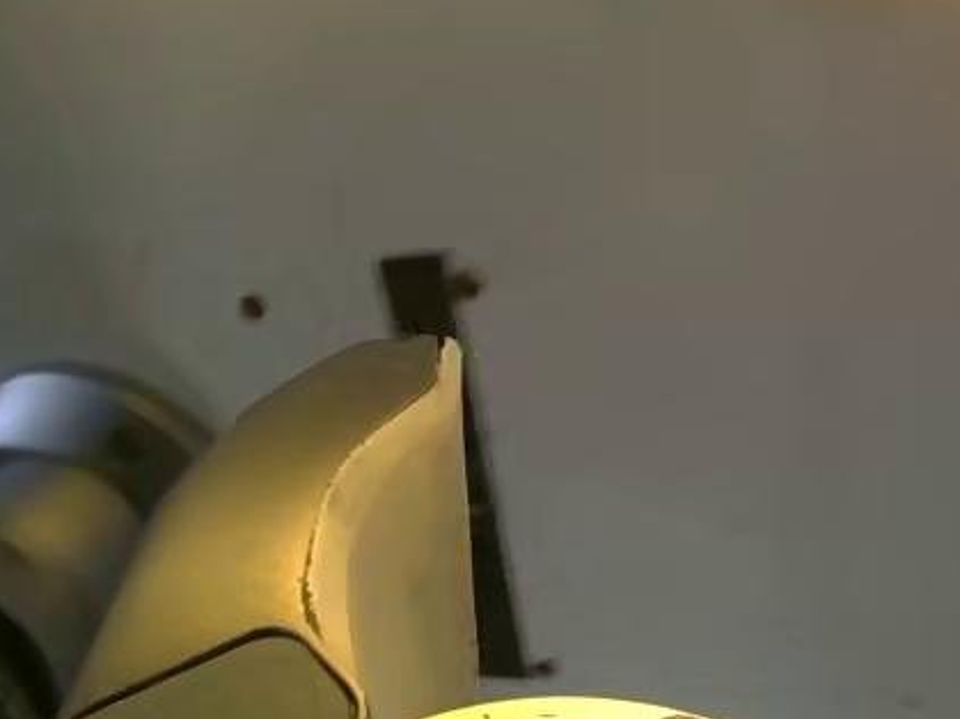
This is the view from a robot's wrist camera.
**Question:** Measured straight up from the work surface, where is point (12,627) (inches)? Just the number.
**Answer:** 3.1

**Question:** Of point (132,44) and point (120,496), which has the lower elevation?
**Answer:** point (132,44)

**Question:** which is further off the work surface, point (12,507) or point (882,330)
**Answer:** point (12,507)

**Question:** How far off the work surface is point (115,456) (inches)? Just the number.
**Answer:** 0.7

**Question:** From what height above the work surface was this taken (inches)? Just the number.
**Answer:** 8.6

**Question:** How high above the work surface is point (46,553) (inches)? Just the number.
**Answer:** 2.1

